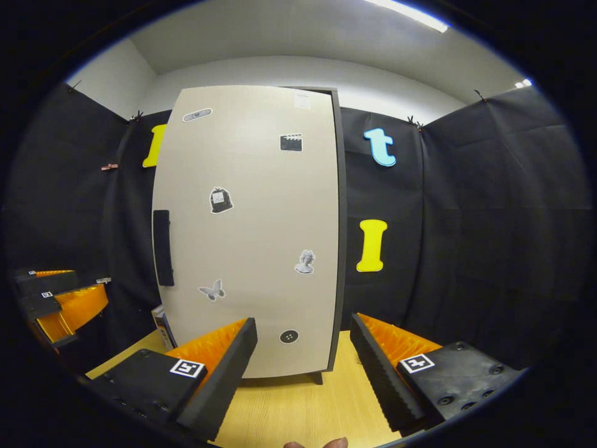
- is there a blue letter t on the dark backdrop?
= Yes, a light blue t is on the dark backdrop.
- whats closer to the camera the surface at (420, 287) or the surface at (261, 212)
= surface at (261, 212)
- Can you tell me which is farther away, the surface at (423, 122) or the door located at (252, 230)?
= surface at (423, 122)
- What's the difference between how far the surface at (442, 286) is and how far the surface at (192, 346) is from the camera in centimetres? Number only.
= 52.7
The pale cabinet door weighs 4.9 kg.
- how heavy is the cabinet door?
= 4.9 kg
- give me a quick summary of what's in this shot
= A fisheye view of a pale cabinet with grey stickers on its door, standing on a light wood surface in front of black curtains with colourful letters, with orange and black gripper fingers at the bottom.
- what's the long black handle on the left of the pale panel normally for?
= It's for gripping to pull the door open or push it shut.
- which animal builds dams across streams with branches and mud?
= Beavers build dams out of branches and mud.
